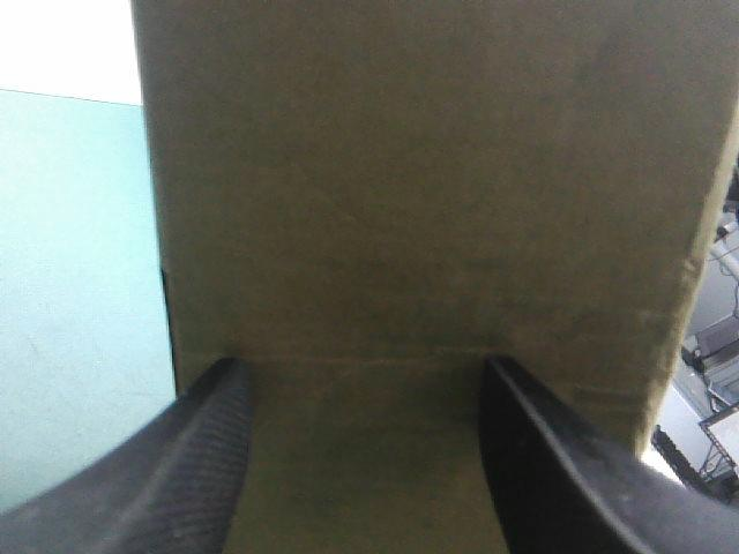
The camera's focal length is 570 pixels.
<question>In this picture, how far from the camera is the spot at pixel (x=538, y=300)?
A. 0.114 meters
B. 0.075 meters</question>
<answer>A. 0.114 meters</answer>
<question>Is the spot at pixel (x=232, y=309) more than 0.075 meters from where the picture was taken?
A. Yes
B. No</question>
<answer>A. Yes</answer>
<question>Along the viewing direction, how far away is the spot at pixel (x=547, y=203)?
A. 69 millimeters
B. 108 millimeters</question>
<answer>B. 108 millimeters</answer>
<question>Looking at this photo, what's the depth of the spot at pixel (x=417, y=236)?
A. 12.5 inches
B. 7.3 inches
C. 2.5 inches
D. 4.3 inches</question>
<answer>D. 4.3 inches</answer>
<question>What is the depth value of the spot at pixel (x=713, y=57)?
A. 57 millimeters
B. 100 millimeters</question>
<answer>B. 100 millimeters</answer>
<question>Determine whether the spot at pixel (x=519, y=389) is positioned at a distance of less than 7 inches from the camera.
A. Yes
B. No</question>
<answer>A. Yes</answer>
